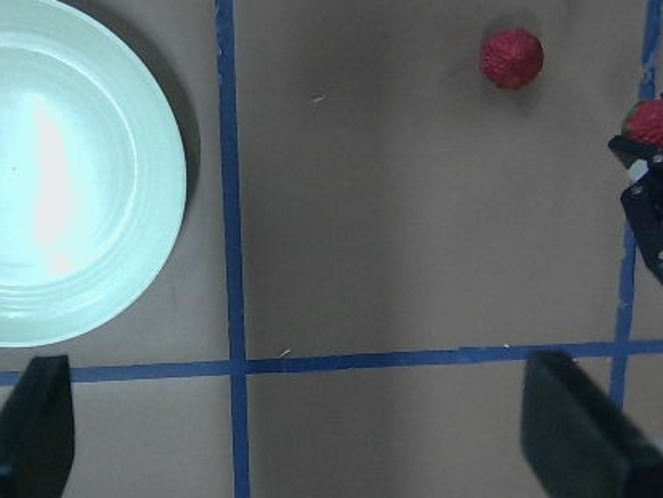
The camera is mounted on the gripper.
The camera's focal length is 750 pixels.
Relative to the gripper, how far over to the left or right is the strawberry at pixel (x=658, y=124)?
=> 16.0 centimetres to the right
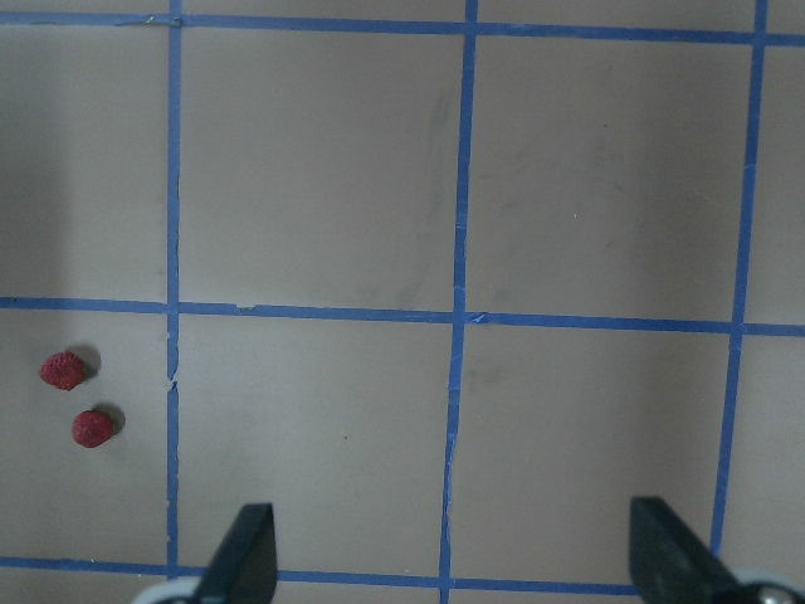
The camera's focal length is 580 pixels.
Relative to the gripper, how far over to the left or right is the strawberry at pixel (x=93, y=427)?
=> 27.5 centimetres to the left
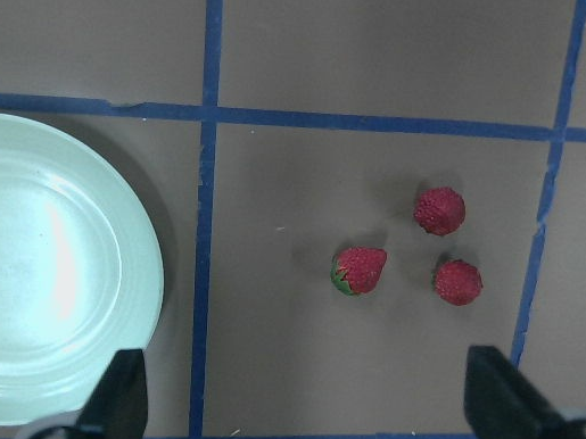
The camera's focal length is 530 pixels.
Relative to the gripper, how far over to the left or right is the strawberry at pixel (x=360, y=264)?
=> 4.6 centimetres to the right
